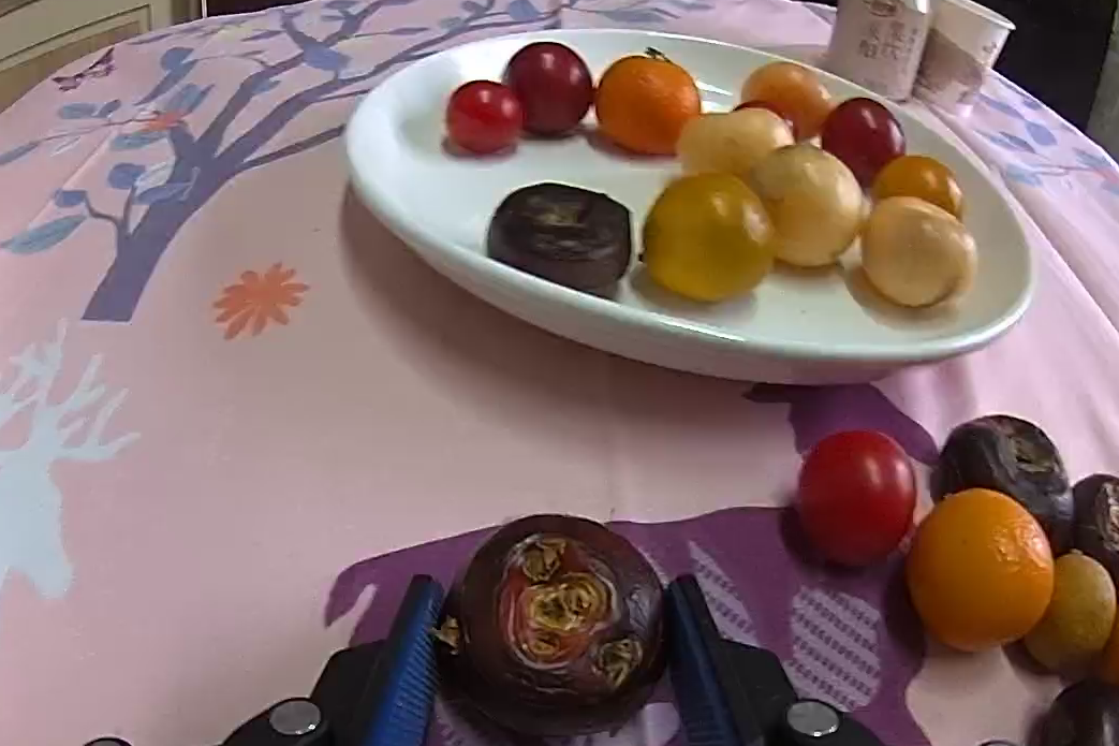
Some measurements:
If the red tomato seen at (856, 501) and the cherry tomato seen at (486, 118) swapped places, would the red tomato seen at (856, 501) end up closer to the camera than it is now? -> No
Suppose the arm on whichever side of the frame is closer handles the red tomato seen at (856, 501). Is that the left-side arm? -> No
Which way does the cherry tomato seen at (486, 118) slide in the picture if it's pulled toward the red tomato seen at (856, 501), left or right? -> Right
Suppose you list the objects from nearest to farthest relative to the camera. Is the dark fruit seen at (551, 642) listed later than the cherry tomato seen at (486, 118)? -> No
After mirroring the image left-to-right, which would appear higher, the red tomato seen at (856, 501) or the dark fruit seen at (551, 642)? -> The red tomato
